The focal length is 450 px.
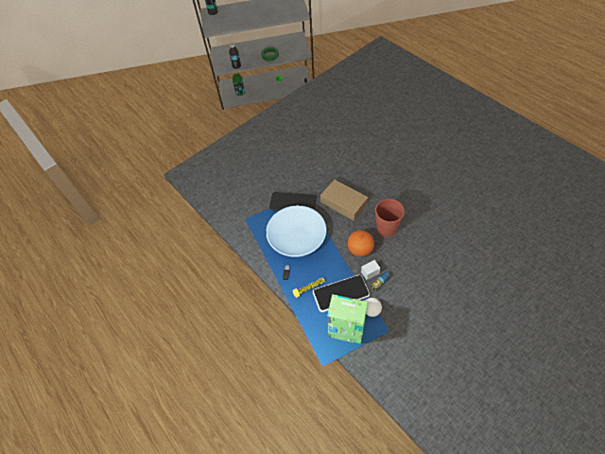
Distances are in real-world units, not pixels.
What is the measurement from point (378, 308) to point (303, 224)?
1.284ft

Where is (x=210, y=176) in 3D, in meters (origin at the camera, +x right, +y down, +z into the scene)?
(-0.341, -0.187, 1.671)

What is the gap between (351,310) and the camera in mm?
1175

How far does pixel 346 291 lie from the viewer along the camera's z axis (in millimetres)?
1372

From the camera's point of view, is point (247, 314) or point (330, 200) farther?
point (247, 314)

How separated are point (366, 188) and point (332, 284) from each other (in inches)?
15.64

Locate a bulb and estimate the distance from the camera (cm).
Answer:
[372,306], 129.3 cm

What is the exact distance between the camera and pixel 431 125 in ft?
5.724

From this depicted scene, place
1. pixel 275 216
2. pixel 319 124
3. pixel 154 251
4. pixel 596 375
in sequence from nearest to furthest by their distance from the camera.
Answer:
pixel 596 375 < pixel 275 216 < pixel 319 124 < pixel 154 251

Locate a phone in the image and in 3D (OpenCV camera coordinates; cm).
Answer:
(342, 288), at (12.3, 18.9, 137.7)

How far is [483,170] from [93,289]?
75.61 inches

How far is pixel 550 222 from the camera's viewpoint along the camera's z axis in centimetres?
147.3

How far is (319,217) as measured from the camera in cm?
148.3

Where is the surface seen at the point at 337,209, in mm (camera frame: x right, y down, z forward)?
(118, -60, 1539)

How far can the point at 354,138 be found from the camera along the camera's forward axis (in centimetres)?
173.1

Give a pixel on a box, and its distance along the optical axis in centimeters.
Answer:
(346, 319), 116.3 centimeters

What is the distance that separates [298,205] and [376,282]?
0.389m

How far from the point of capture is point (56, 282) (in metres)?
2.341

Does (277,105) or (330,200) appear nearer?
(330,200)

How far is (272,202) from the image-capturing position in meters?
1.573
